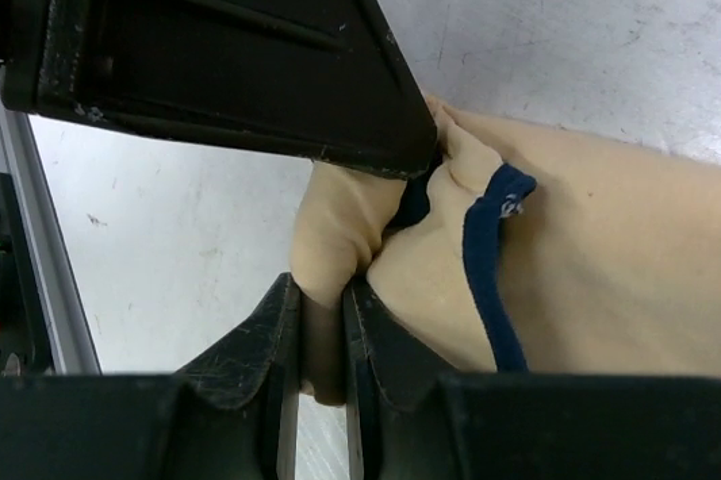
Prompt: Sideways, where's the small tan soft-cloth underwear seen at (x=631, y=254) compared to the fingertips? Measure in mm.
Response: right 63

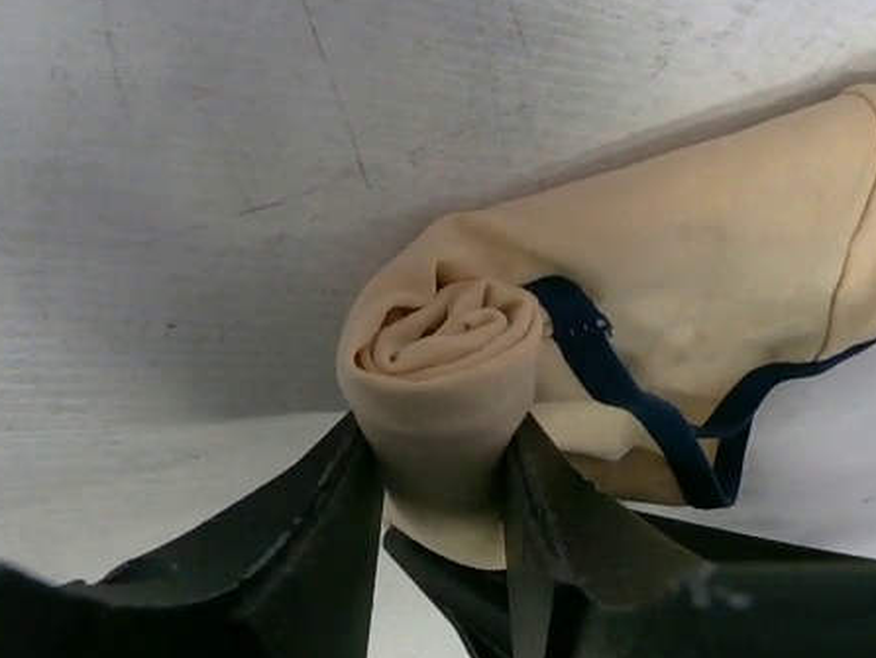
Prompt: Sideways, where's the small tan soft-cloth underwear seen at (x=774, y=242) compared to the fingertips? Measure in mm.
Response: right 63

